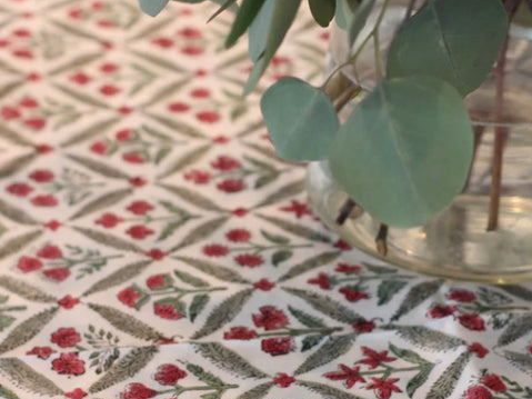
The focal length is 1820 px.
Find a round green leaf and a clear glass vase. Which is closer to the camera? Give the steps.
Round green leaf: pixel (404, 150), depth: about 65.9 cm
Clear glass vase: pixel (528, 166), depth: about 86.7 cm
Depths: 65.9 < 86.7
Closer: round green leaf
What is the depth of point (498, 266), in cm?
87.1
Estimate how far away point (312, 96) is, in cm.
68.6
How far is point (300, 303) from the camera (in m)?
0.866
